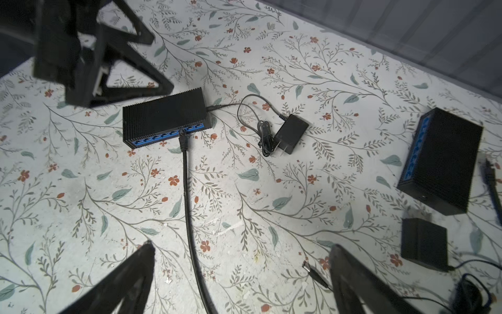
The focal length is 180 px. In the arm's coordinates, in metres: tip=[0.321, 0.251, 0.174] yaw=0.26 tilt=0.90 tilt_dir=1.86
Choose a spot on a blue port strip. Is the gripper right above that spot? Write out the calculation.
Blue port strip: at (165, 137)
Going straight down, the gripper lands at: (244, 246)
Gap right in the picture ≈ -0.132 m
Gap up in the picture ≈ 0.156 m
Picture right, in the arm's axes = (cos(yaw), sin(yaw)) = (cos(0.26), sin(0.26)) = (0.966, 0.257)
Picture up, in the arm's axes = (-sin(yaw), cos(yaw)) = (-0.257, 0.966)
Move = gap right · picture right + gap up · picture up = -0.132 · (0.966, 0.257) + 0.156 · (-0.257, 0.966) = (-0.168, 0.117) m
Goal = tip + move = (0.321, 0.251) + (-0.168, 0.117) = (0.153, 0.368) m
Length of the move = √((-0.168)² + 0.117²) = 0.205 m
Lined up (within 0.02 m)? 0.205 ≥ 0.02, so no
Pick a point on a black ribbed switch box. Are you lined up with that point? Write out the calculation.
Black ribbed switch box: at (163, 111)
Going straight down, the gripper lands at: (244, 246)
Gap right in the picture ≈ -0.135 m
Gap up in the picture ≈ 0.192 m
Picture right, in the arm's axes = (cos(yaw), sin(yaw)) = (cos(0.26), sin(0.26)) = (0.966, 0.257)
Picture up, in the arm's axes = (-sin(yaw), cos(yaw)) = (-0.257, 0.966)
Move = gap right · picture right + gap up · picture up = -0.135 · (0.966, 0.257) + 0.192 · (-0.257, 0.966) = (-0.180, 0.151) m
Goal = tip + move = (0.321, 0.251) + (-0.180, 0.151) = (0.141, 0.402) m
Length of the move = √((-0.180)² + 0.151²) = 0.235 m
Lined up (within 0.02 m)? 0.235 ≥ 0.02, so no
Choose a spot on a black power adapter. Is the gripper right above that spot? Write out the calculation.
Black power adapter: at (291, 133)
Going straight down, the gripper lands at: (244, 246)
Gap right in the picture ≈ 0.077 m
Gap up in the picture ≈ 0.149 m
Picture right, in the arm's axes = (cos(yaw), sin(yaw)) = (cos(0.26), sin(0.26)) = (0.966, 0.257)
Picture up, in the arm's axes = (-sin(yaw), cos(yaw)) = (-0.257, 0.966)
Move = gap right · picture right + gap up · picture up = 0.077 · (0.966, 0.257) + 0.149 · (-0.257, 0.966) = (0.036, 0.164) m
Goal = tip + move = (0.321, 0.251) + (0.036, 0.164) = (0.357, 0.415) m
Length of the move = √(0.036² + 0.164²) = 0.168 m
Lined up (within 0.02 m)? 0.168 ≥ 0.02, so no
